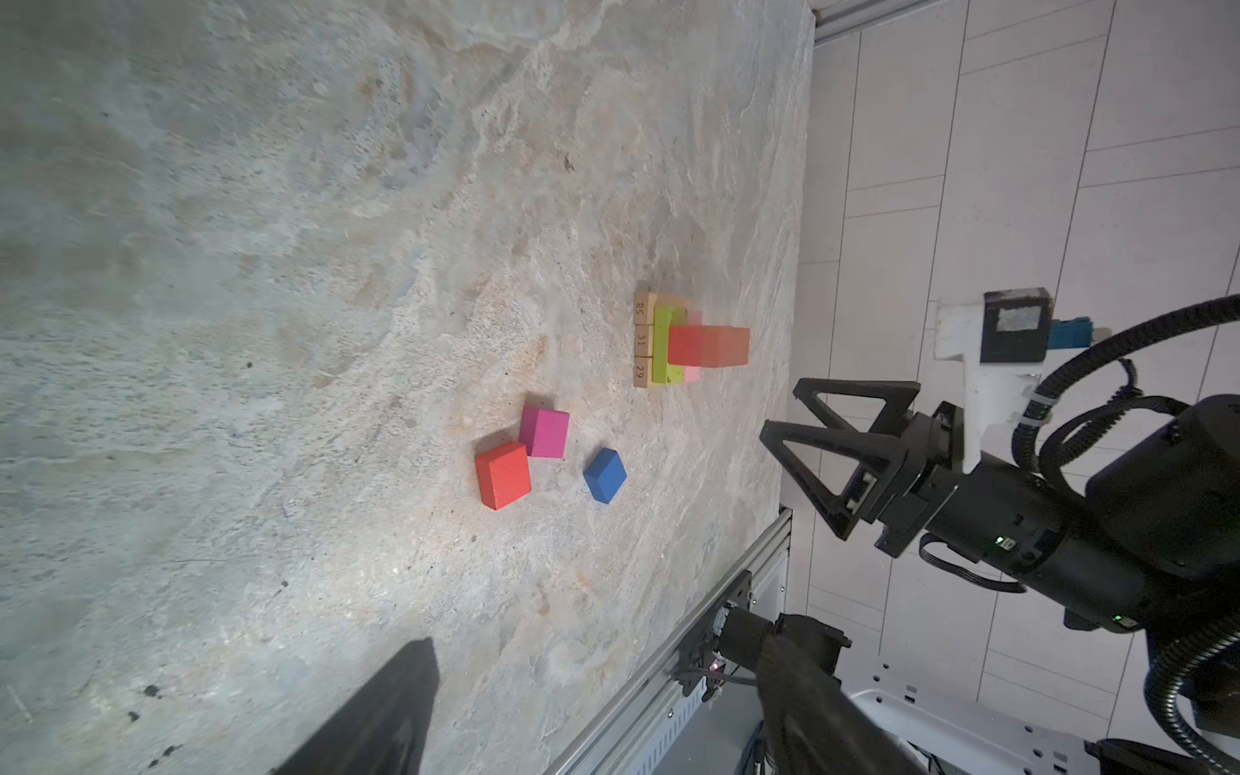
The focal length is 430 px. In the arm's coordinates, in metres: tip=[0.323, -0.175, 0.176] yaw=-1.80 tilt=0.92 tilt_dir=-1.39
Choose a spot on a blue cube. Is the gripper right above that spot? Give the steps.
Blue cube: at (604, 475)
Going straight down, the gripper lands at: (313, 498)
Error right in the image ≈ 0.195 m
Error up in the image ≈ -0.030 m (measured in the arm's xy plane; from this camera angle, the point appears above the landing spot)
Image right, in the arm's axes = (cos(yaw), sin(yaw)) = (cos(-1.80), sin(-1.80)) = (-0.227, -0.974)
Image up, in the arm's axes = (-sin(yaw), cos(yaw)) = (0.974, -0.227)
Move = error right × image right + error up × image up = 0.195 × (-0.227, -0.974) + (-0.030) × (0.974, -0.227) = (-0.073, -0.183) m
Goal = tip + move = (0.323, -0.175) + (-0.073, -0.183) = (0.250, -0.358) m
Length of the move = √((-0.073)² + (-0.183)²) = 0.197 m
Lined up (within 0.02 m)? 0.197 ≥ 0.02, so no
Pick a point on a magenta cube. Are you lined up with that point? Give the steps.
Magenta cube: at (544, 423)
Going straight down, the gripper lands at: (313, 498)
Error right in the image ≈ 0.129 m
Error up in the image ≈ 0.017 m
Image right, in the arm's axes = (cos(yaw), sin(yaw)) = (cos(-1.80), sin(-1.80)) = (-0.227, -0.974)
Image up, in the arm's axes = (-sin(yaw), cos(yaw)) = (0.974, -0.227)
Move = error right × image right + error up × image up = 0.129 × (-0.227, -0.974) + 0.017 × (0.974, -0.227) = (-0.013, -0.130) m
Goal = tip + move = (0.323, -0.175) + (-0.013, -0.130) = (0.310, -0.305) m
Length of the move = √((-0.013)² + (-0.130)²) = 0.131 m
Lined up (within 0.02 m)? 0.131 ≥ 0.02, so no
